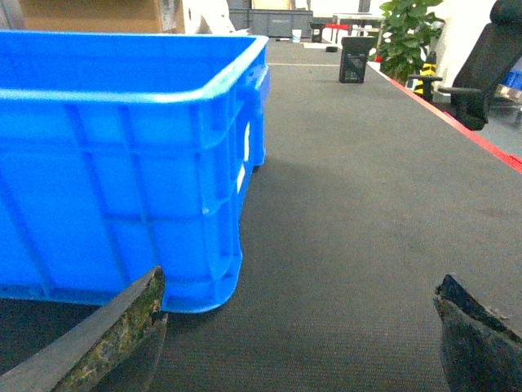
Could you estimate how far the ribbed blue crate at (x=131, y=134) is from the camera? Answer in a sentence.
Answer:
It's 175 millimetres away.
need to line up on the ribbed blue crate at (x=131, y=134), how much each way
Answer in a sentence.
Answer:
82 millimetres to the left and 15 millimetres up should do it.
